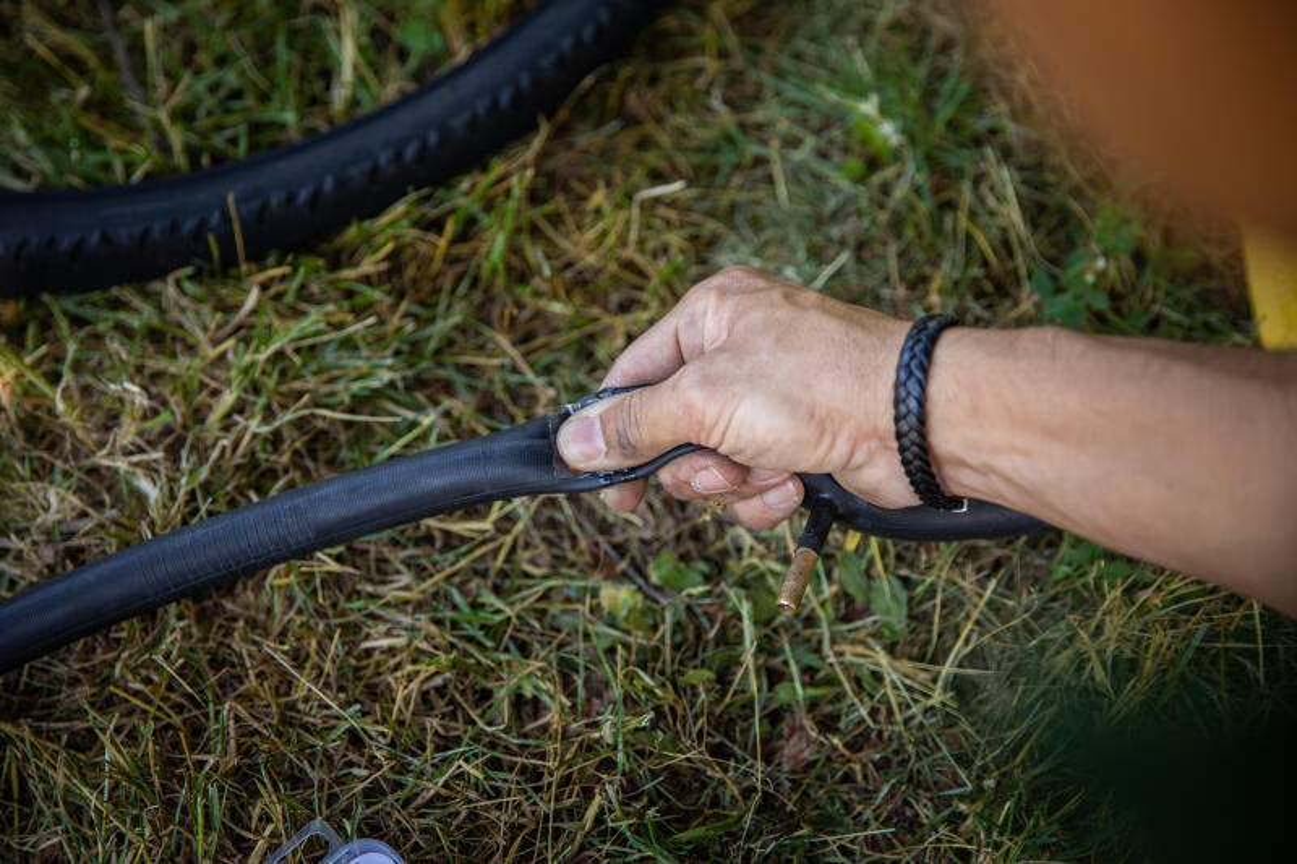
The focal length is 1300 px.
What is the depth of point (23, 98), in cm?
65.7
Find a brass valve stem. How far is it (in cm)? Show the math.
Position in the image: (806, 555)
Edge pixels: (783, 611), (827, 498)
Span in the image = sqrt((827 - 783)^2 + (611 - 498)^2) = 121 px
Actual span ≈ 4.3 cm
Distance from the camera = focal length * actual span / span in the image = 1300 * 4.3 / 121 = 46.2 cm
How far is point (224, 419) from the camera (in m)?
0.572
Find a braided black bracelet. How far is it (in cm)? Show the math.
Position in the image: (916, 410)
Edge pixels: (915, 321), (924, 503)
Span in the image = sqrt((924 - 915)^2 + (503 - 321)^2) = 182 px
Actual span ≈ 5.9 cm
Distance from the camera = focal length * actual span / span in the image = 1300 * 5.9 / 182 = 42.1 cm
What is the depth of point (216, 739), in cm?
50.6
